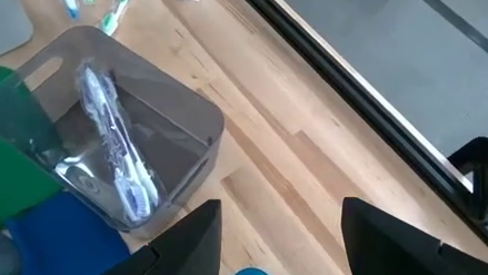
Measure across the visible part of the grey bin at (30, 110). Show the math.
Real size ≈ 15.5 cm
Edge pixels: (60, 180), (152, 65)
Size in pixels = sqrt((152 - 60)^2 + (180 - 65)^2) = 147 px
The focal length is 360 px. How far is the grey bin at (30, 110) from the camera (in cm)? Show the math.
Depth = focal length * real size / size in pixels = 360 * 15.5 / 147 = 38.0 cm
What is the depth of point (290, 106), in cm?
43.6
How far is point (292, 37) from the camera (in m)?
0.469
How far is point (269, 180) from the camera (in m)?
0.395
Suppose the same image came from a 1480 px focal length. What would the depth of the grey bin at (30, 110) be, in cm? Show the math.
Depth = focal length * real size / size in pixels = 1480 * 15.5 / 147 = 156.1 cm
